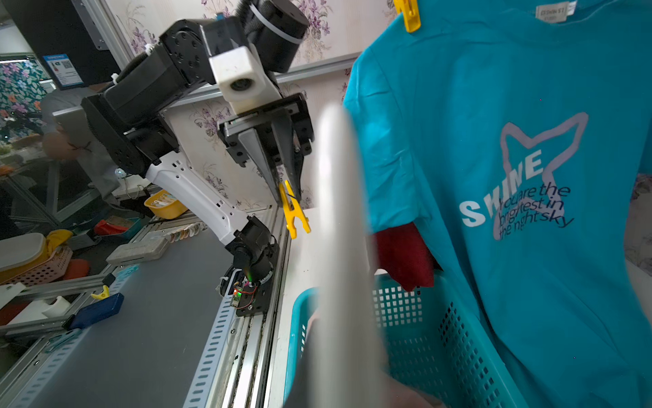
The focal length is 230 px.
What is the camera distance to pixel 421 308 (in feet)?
1.336

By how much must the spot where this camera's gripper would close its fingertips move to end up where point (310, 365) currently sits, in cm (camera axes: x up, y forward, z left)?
(0.4, -2.4, 0.6)

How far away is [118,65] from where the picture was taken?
584 millimetres

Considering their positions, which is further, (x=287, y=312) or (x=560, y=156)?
(x=287, y=312)

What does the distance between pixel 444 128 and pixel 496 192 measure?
10.3cm

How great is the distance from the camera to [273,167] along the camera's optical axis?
0.262 meters

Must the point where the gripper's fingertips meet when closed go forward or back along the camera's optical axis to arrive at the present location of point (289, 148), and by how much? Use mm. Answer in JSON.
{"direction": "forward", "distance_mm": 137}

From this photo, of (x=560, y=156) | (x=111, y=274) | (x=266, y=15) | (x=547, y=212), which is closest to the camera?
(x=266, y=15)

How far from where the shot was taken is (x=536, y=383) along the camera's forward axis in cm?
30.8

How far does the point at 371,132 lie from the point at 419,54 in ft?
0.264

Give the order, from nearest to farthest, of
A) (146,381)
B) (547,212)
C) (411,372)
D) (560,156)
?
1. (560,156)
2. (547,212)
3. (411,372)
4. (146,381)

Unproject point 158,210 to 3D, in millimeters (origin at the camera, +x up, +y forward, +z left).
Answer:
(-28, 869, 648)

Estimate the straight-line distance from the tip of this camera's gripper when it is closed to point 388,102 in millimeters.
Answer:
205

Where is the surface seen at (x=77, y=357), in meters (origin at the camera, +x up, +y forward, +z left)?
(-0.311, 0.492, 0.541)

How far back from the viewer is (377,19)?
58.4 centimetres

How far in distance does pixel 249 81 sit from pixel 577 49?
13.65 inches

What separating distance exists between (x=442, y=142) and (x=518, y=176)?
12.2cm

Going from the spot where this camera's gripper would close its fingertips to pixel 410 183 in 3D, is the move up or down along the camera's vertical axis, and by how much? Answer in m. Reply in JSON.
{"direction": "up", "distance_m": 0.070}

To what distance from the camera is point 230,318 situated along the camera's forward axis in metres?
0.500

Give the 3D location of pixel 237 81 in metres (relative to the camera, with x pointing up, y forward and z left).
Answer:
(0.092, 0.186, 0.074)

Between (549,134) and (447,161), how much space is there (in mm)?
134

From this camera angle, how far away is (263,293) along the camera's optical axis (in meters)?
0.533

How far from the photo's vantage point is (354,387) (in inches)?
2.51

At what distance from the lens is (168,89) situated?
32.4cm

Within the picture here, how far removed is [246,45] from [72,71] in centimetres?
79.5

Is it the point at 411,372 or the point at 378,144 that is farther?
the point at 411,372

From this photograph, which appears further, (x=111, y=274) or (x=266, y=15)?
(x=111, y=274)
